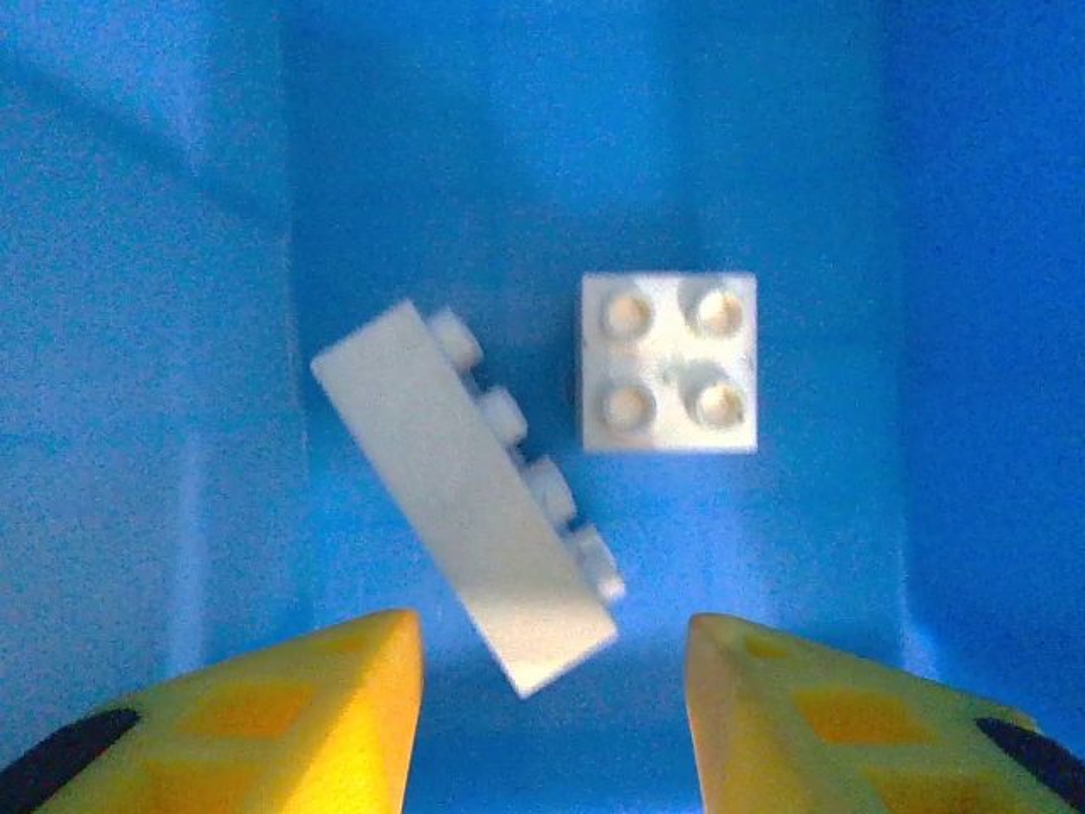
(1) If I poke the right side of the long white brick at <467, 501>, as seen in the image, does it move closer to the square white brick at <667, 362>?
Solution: No.
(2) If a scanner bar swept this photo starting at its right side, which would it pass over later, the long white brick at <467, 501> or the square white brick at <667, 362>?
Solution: The long white brick.
